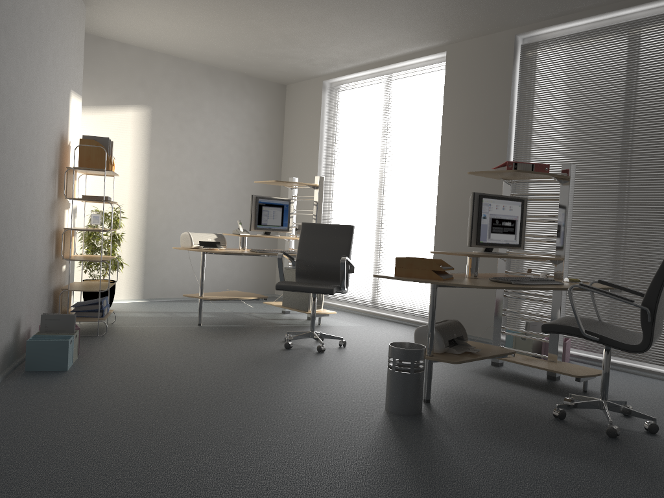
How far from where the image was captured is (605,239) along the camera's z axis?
481 centimetres

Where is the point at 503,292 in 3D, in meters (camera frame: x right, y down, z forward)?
(1.34, 0.34, 4.48)

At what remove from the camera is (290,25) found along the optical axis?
5.70 meters

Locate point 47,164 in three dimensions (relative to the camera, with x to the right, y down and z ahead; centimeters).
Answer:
(-214, -64, 433)

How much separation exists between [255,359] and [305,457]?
5.99 feet

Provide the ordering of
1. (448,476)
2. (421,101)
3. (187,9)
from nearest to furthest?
(448,476), (187,9), (421,101)

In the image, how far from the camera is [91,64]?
6.36 meters

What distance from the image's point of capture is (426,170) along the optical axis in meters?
6.26

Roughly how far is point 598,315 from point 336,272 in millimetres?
2196

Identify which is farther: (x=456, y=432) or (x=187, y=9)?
(x=187, y=9)

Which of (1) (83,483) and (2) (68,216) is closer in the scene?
(1) (83,483)

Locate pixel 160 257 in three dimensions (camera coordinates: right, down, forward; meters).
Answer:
(-2.10, 0.11, 7.04)

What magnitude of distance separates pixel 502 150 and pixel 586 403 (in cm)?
289

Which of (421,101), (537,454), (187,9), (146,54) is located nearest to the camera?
(537,454)

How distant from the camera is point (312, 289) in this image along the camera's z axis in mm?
4556

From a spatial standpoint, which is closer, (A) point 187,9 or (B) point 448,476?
(B) point 448,476

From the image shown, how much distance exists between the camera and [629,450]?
2814 millimetres

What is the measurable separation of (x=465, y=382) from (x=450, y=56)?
3.56 m

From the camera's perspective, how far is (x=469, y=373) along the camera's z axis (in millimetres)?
4219

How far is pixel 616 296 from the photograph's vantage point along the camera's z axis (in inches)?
117

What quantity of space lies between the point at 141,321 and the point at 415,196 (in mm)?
3225

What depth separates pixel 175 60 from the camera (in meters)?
7.00

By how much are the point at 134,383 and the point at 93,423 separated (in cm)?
71
